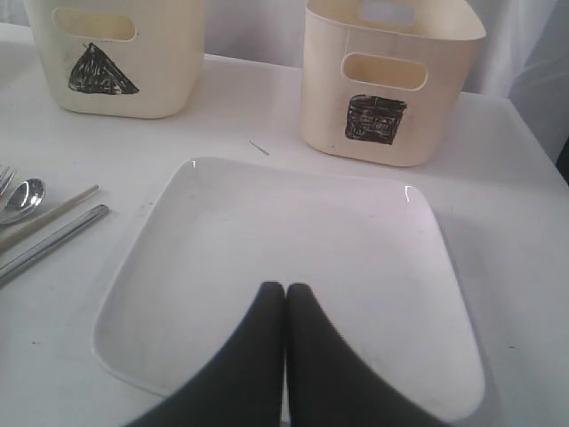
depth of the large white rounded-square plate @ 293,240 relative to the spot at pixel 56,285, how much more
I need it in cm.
5.9
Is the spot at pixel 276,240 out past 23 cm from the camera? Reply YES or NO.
YES
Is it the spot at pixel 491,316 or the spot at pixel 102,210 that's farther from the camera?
spot at pixel 102,210
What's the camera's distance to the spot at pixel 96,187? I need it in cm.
43.0
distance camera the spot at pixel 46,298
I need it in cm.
32.0
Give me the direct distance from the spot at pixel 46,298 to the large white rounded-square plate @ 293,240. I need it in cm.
19.6
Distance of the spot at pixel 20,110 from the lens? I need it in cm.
54.8
